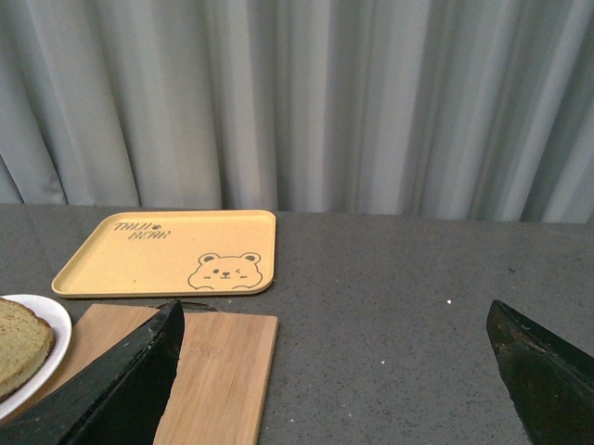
| the plate at (61, 326) to the spot at (276, 18) dist | 53.4 centimetres. |
| lens-to-plate at (61, 326) distance | 43.0 centimetres. |
| measured depth of the spot at (376, 113) | 64.8 centimetres. |
| the spot at (310, 48) distance to camera | 59.3 centimetres. |
| distance between the spot at (310, 48) and the spot at (505, 133) | 37.0 centimetres. |
| depth of the spot at (542, 351) | 7.9 centimetres. |
| closer to camera (the spot at (245, 56) vs the spot at (473, 196)) | The spot at (245, 56). |
| camera depth of the spot at (505, 133) | 64.5 centimetres. |
